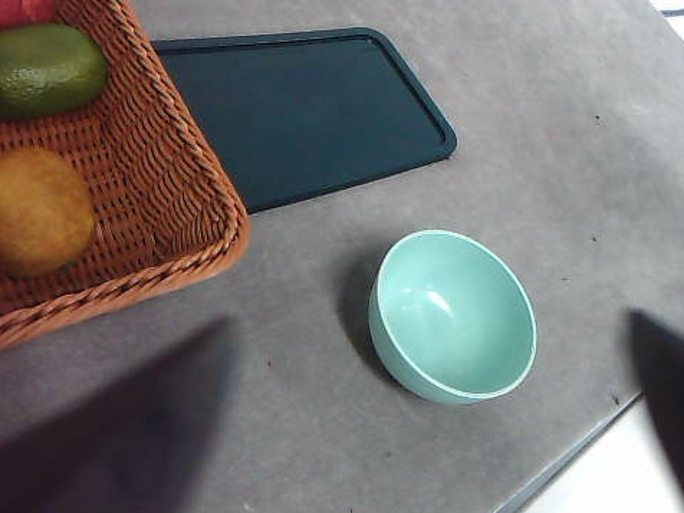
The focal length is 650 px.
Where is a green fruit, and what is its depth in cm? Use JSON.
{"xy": [35, 71], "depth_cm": 38.5}
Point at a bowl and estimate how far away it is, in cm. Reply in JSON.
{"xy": [449, 309], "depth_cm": 49.1}
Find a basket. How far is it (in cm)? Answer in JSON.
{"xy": [171, 216], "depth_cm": 40.5}
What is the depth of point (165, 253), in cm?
40.3
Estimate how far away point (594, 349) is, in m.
0.55
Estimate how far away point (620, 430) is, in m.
0.51
